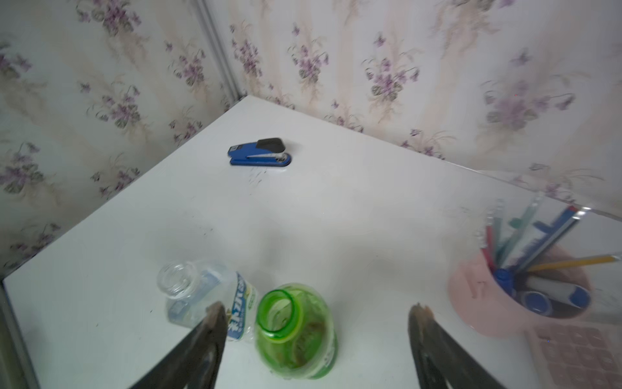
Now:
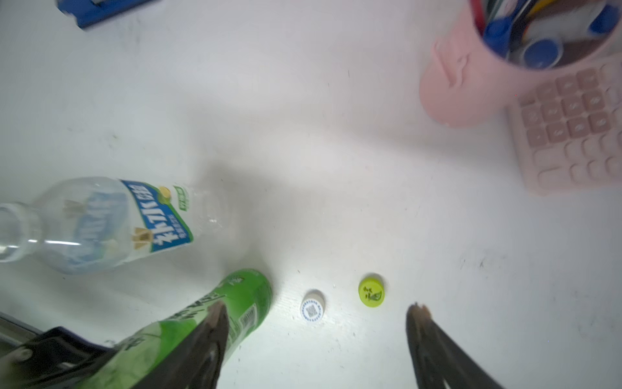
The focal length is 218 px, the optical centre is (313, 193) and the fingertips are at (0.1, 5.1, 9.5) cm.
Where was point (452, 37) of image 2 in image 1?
[473, 265]
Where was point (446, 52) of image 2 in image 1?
[469, 273]
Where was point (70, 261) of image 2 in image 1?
[181, 305]
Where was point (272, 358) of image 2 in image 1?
out of view
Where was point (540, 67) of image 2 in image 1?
[537, 311]
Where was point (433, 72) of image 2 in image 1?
[459, 281]
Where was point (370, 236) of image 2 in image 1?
out of view
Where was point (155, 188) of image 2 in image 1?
[246, 284]
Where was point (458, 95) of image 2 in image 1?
[480, 306]
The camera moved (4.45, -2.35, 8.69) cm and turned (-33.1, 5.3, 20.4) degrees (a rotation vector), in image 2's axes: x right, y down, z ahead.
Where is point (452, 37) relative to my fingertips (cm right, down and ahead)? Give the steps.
Same point in image 1: (473, 265)
Lens distortion: small, but non-square pixels can throw off triangulation
Estimated depth ~ 19.0 cm
Right of the camera ~ 12.2 cm
Down from the camera ~ -12.7 cm
Offset = (right, down, depth) - fingertips = (12.2, -12.7, 19.0) - (0.1, 5.1, 9.5) = (12.1, -17.8, 9.5) cm
Would the fingertips close on that exact spot? no
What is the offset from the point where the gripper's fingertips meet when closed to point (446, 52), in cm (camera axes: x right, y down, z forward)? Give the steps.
Same point in image 1: (469, 273)
Lens distortion: small, but non-square pixels can throw off triangulation
Estimated depth ~ 20.3 cm
Right of the camera ~ 12.4 cm
Down from the camera ~ -12.2 cm
Offset = (right, down, depth) - fingertips = (12.4, -12.2, 20.3) - (0.1, 5.1, 9.5) = (12.3, -17.3, 10.8) cm
Would the fingertips close on that exact spot? no
